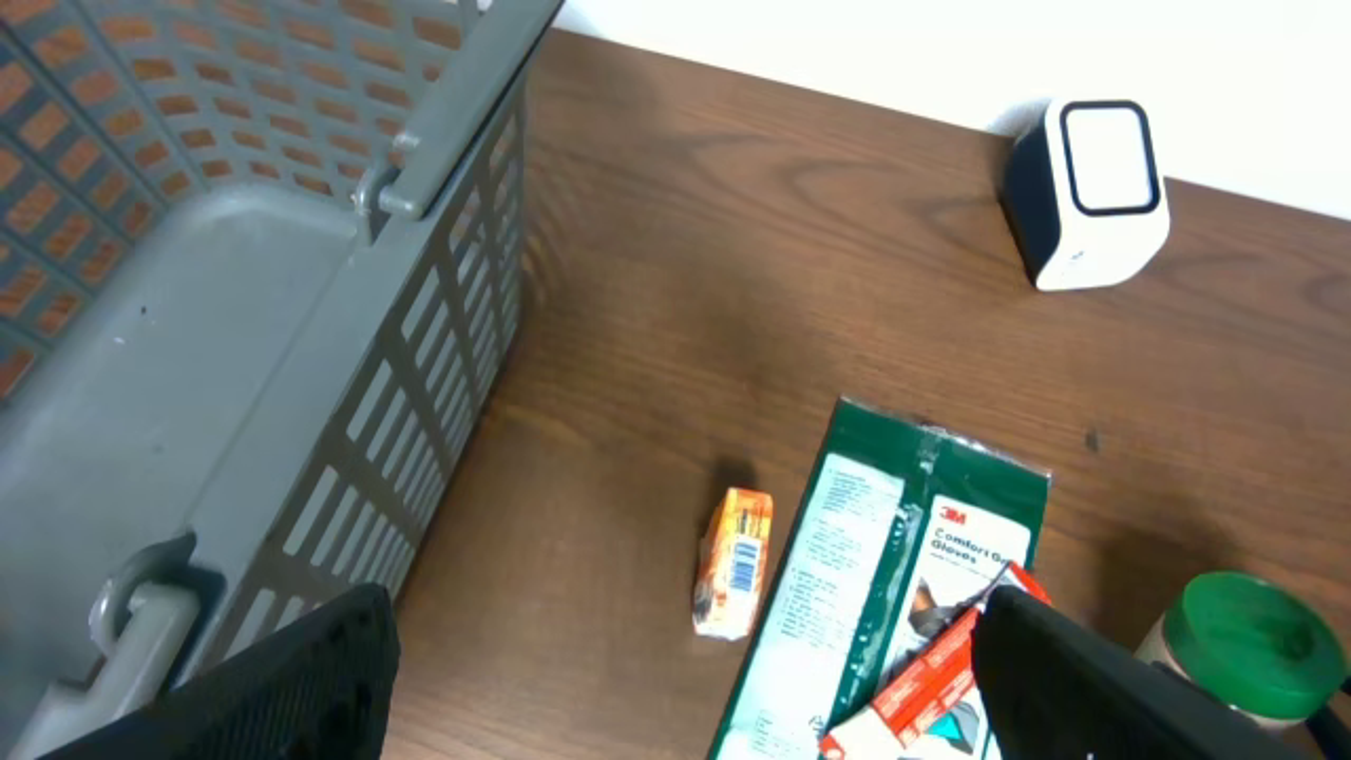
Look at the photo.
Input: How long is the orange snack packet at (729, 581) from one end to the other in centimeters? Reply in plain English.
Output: 7.7 cm or so.
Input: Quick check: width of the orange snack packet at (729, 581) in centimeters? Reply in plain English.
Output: I'd estimate 3.5 cm.
